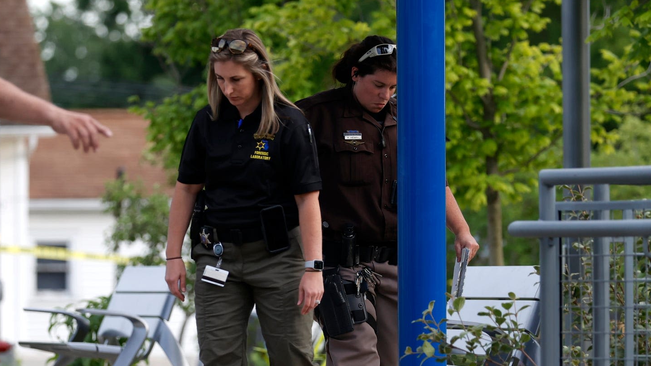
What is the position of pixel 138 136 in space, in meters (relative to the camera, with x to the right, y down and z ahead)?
(-5.25, -1.31, 73.55)

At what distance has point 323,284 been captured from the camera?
1104cm

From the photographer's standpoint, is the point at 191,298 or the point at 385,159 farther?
the point at 191,298

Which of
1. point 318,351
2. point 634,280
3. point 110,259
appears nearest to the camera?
point 634,280

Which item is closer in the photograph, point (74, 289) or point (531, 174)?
point (531, 174)

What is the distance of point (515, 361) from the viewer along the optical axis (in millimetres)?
11644

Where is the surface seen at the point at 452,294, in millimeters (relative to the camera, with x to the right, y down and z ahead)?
(612, 537, 12604)

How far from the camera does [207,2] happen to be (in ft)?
96.8

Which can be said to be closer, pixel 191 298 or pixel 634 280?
pixel 634 280

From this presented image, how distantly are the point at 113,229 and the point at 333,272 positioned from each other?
106 ft

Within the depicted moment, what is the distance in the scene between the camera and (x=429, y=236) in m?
10.9

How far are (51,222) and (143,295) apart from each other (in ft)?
153

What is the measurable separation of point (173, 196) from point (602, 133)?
51.3 ft

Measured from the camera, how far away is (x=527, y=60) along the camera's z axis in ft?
84.2

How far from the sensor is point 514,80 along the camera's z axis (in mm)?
25187

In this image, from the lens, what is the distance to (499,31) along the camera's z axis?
25.0 meters

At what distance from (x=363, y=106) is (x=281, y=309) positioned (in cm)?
149

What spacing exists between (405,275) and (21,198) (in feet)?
155

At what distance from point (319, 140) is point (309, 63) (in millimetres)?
13645

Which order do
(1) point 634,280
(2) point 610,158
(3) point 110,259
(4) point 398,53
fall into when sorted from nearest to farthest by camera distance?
(1) point 634,280 → (4) point 398,53 → (2) point 610,158 → (3) point 110,259

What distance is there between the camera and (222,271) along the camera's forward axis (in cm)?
1115

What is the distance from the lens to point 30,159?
70609 millimetres

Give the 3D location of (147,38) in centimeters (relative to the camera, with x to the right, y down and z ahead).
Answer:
(-202, -165, 2969)
